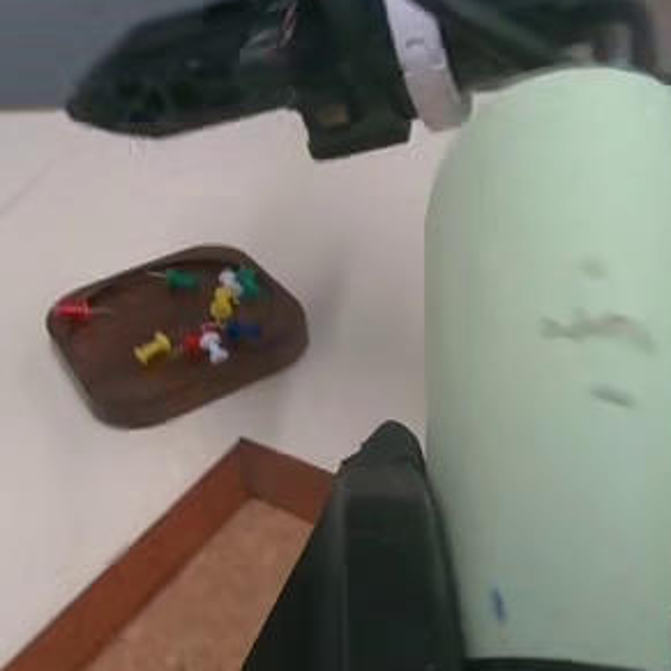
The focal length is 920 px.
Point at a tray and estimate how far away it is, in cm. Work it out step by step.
Position in the image: (181, 333)
Endpoints: (71, 375), (285, 289)
Span in the image = sqrt((285 - 71)^2 + (375 - 289)^2) = 231 px
Real span ≈ 8.7 cm
Distance = focal length * real span / span in the image = 920 * 8.7 / 231 = 34.6 cm
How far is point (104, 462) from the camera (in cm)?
31.1
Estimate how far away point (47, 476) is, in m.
0.309
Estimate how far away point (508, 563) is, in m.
0.065
